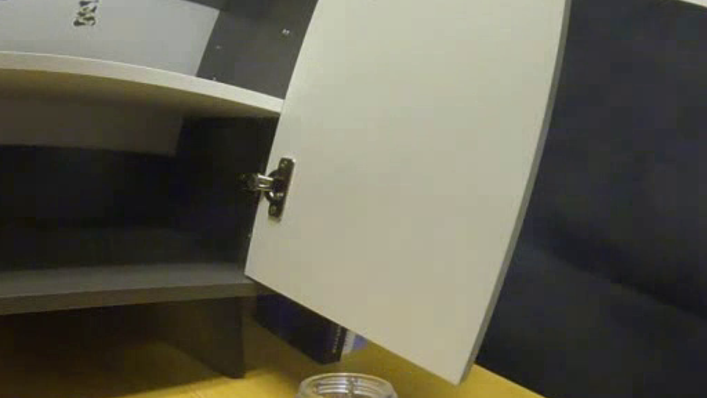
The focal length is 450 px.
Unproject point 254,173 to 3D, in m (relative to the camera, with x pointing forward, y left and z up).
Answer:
(0.429, 0.095, 0.031)

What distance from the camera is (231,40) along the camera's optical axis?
1.808 feet

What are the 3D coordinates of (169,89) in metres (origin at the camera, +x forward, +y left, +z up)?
(0.330, 0.143, 0.110)

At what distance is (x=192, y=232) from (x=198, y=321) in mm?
123

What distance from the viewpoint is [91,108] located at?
1.513 ft

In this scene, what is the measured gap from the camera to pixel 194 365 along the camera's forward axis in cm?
42.1

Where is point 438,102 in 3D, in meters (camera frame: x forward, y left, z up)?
(0.305, -0.059, 0.080)

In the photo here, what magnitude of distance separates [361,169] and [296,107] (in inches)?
4.55

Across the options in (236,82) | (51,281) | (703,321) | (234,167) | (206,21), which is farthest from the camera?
(703,321)

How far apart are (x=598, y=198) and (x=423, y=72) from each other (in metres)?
0.893

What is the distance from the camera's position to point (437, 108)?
30.5 centimetres

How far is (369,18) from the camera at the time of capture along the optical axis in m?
0.368

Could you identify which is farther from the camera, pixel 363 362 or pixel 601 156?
pixel 601 156

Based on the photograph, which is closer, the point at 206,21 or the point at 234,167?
the point at 234,167

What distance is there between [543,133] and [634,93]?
102.8 centimetres

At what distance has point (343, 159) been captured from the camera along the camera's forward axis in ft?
1.155

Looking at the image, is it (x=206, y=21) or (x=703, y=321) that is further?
(x=703, y=321)

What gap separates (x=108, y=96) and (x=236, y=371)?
1.142 ft

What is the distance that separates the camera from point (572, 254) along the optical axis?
100.7 cm

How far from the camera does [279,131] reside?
0.413 meters

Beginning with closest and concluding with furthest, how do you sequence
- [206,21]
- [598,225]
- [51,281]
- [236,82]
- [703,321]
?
[51,281], [236,82], [206,21], [703,321], [598,225]

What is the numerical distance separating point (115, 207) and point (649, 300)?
3.554 ft

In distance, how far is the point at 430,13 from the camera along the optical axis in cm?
32.6
